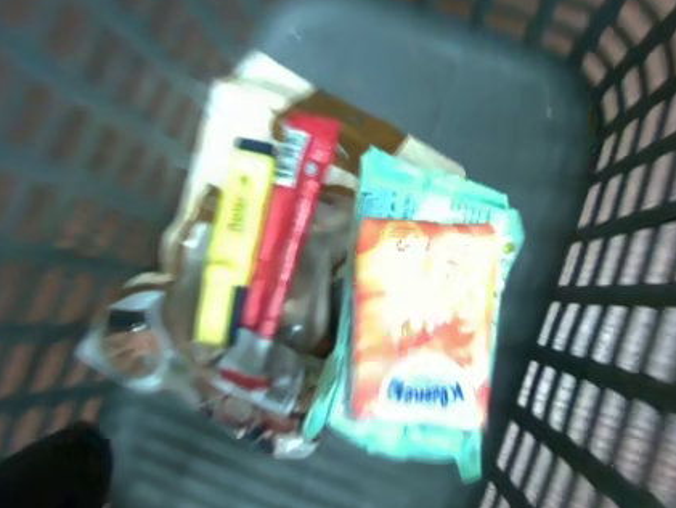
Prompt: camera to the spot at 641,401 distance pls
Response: About 178 mm.

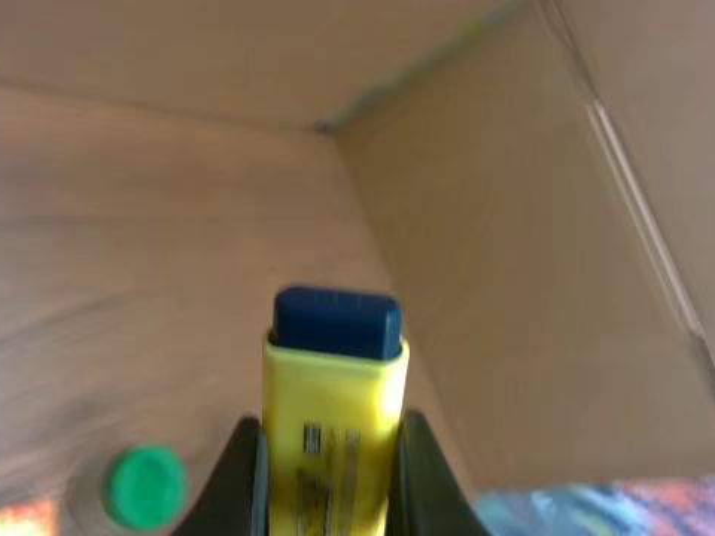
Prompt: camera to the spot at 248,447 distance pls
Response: About 79 mm.

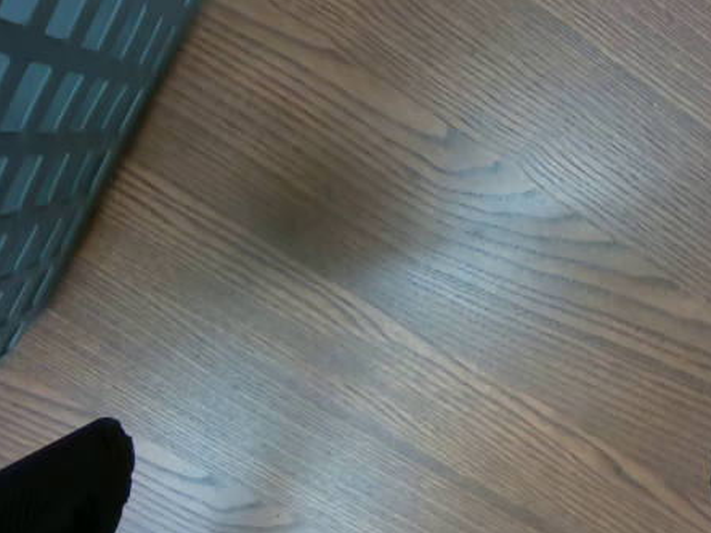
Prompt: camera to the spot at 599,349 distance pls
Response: About 341 mm.

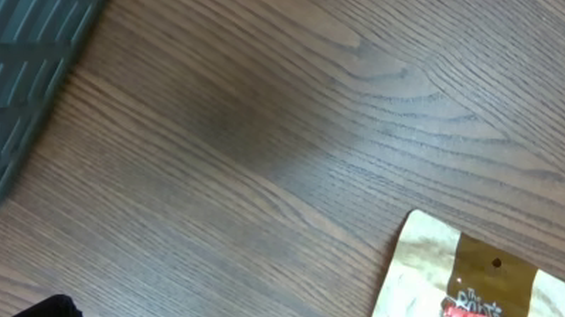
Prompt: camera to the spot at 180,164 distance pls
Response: About 345 mm.

